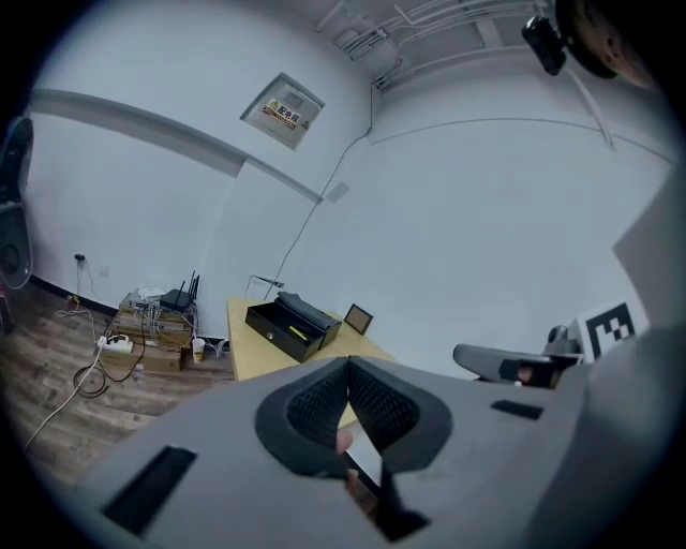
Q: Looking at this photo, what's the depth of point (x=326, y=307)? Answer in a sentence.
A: The picture puts point (x=326, y=307) at a depth of 1.042 m.
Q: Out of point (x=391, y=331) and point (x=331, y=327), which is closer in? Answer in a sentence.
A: Of the two, point (x=391, y=331) and point (x=331, y=327), the one nearest the camera is point (x=331, y=327).
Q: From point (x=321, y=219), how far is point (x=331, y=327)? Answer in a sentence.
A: Measured point to point, point (x=321, y=219) and point (x=331, y=327) are 1.073 m apart.
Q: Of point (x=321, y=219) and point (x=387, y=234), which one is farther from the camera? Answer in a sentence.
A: Looking at point (x=387, y=234) and point (x=321, y=219), the one further back is point (x=321, y=219).
